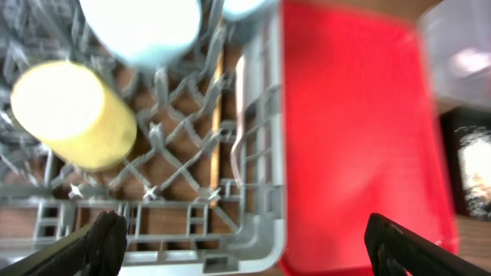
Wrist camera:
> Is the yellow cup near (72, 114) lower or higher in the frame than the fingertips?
higher
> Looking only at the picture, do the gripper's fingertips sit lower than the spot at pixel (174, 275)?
no
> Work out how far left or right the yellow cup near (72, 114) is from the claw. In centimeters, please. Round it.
12 cm to the left
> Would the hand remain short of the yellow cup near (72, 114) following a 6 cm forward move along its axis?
yes
